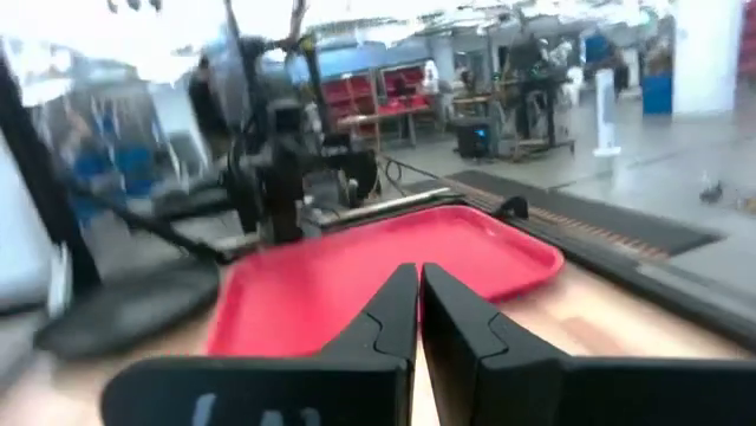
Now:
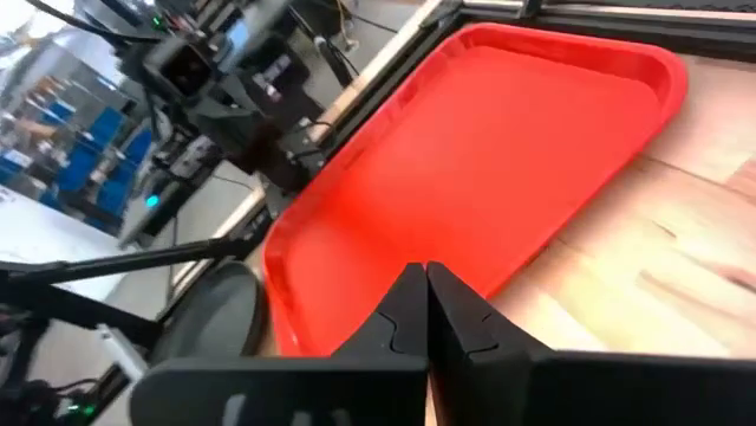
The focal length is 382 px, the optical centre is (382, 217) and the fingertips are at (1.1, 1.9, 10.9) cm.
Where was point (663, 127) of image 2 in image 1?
[540, 283]
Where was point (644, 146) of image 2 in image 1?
[525, 287]
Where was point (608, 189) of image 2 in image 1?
[501, 303]
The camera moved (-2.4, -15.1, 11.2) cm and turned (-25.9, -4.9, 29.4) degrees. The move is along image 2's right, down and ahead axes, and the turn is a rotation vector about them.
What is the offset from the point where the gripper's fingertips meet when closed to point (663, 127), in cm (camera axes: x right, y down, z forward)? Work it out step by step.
Match in image 1: (540, 283)
Lens distortion: small
With the camera's turn undone = (540, 283) rotated by (25.9, 4.9, -29.4) degrees = (559, 5)
Disparity in y = 5 - 127 = -122 px
Pixels from centre = 5 - 217 = -212 px
Depth = (focal length * move down - pixels from centre * move ahead) / disparity = (382 * (-15.1) - (-212) * 11.2) / (-122) = (-5768.2 - (-2374.4)) / (-122) = -3393.8 / (-122) = 27.8 cm
Right of the camera ≈ 20.7 cm
Down from the camera ≈ -6.7 cm
Offset = (right, down, depth) - fingertips = (20.7, -6.7, 27.8) - (1.1, 1.9, 10.9) = (19.6, -8.6, 16.9) cm
Would closing now pinch that exact spot? no
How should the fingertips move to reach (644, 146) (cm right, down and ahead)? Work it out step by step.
Match in image 1: (525, 287)
Lens distortion: small
With the camera's turn undone = (525, 287) rotated by (25.9, 4.9, -29.4) degrees = (545, 19)
Disparity in y = 19 - 146 = -127 px
Pixels from centre = 19 - 217 = -198 px
Depth = (focal length * move down - pixels from centre * move ahead) / disparity = (382 * (-15.1) - (-198) * 11.2) / (-127) = (-5768.2 - (-2217.6)) / (-127) = -3550.6 / (-127) = 28.0 cm
Right of the camera ≈ 19.4 cm
Down from the camera ≈ -5.3 cm
Offset = (right, down, depth) - fingertips = (19.4, -5.3, 28.0) - (1.1, 1.9, 10.9) = (18.3, -7.2, 17.1) cm
Would closing now pinch that exact spot? no
